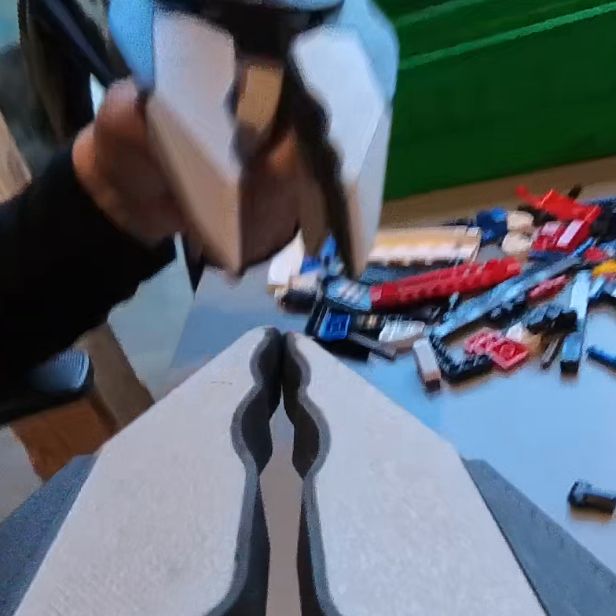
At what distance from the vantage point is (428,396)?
31.6cm

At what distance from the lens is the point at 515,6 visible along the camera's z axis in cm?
64.2

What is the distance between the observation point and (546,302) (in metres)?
0.361

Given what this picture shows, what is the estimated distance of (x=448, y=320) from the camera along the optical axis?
0.360 m

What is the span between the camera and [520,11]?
2.114 ft

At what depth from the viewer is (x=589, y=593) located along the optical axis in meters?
0.072

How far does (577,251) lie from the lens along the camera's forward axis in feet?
1.278

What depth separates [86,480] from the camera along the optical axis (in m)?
0.087
